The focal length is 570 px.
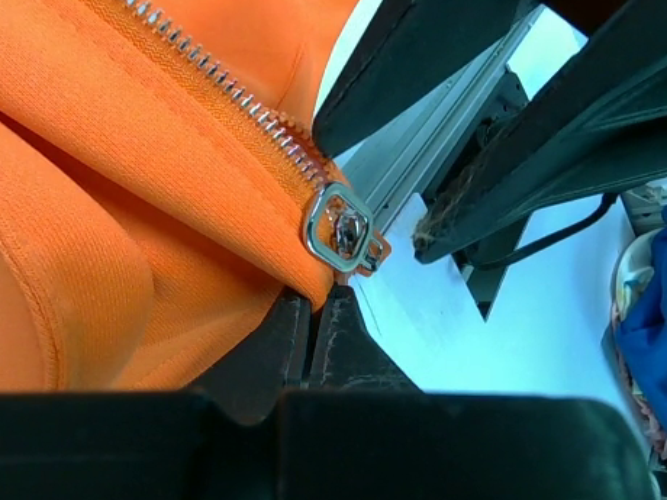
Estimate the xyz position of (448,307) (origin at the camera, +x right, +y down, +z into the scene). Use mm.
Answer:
(81, 41, 402)

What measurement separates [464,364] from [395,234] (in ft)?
0.38

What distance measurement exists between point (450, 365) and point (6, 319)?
32.9cm

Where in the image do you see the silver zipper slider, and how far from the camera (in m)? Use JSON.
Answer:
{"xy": [344, 232], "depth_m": 0.137}

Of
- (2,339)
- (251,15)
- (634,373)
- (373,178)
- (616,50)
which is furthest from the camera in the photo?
(634,373)

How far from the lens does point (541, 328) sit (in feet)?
1.67

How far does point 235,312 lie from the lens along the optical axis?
14.3cm

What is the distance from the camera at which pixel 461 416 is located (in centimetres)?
3.4

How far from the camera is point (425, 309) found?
15.07 inches

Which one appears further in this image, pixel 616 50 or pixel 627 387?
pixel 627 387

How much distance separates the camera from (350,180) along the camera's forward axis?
1.134 feet

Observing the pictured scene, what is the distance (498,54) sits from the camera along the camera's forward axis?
0.51 meters

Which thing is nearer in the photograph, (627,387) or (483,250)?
(483,250)

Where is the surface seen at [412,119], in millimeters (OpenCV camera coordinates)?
(57, -94, 407)

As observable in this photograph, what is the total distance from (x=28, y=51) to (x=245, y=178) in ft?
0.15

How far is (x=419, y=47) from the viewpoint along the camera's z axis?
0.12 meters

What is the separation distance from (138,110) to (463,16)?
0.07m

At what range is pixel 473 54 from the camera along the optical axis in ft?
0.46
